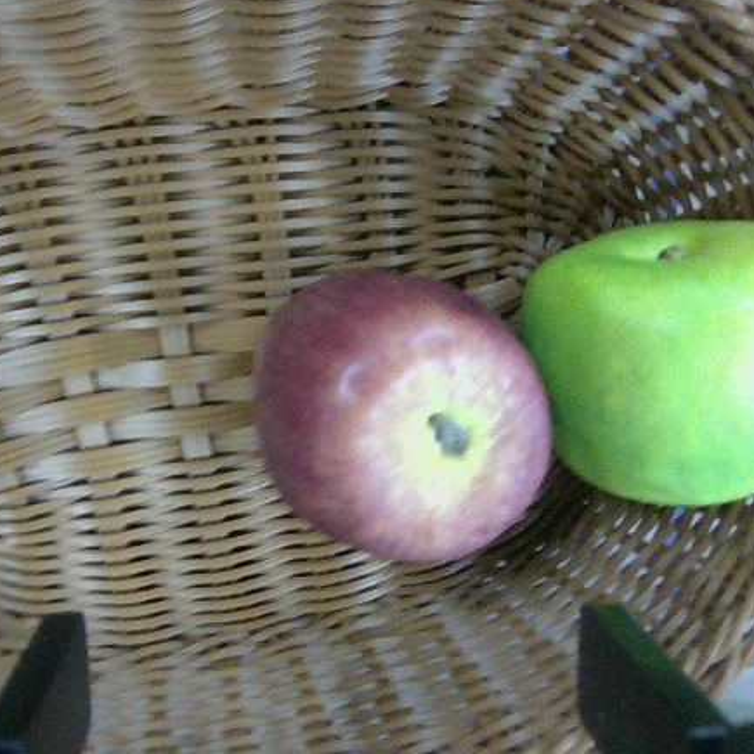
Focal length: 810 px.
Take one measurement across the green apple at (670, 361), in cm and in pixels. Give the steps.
Physical span ≈ 7.2 cm
Edges: (670, 222), (670, 503)
Span in pixels = 503 - 222 = 281 px
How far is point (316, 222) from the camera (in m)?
0.23
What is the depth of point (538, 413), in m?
0.20
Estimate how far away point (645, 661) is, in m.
0.12
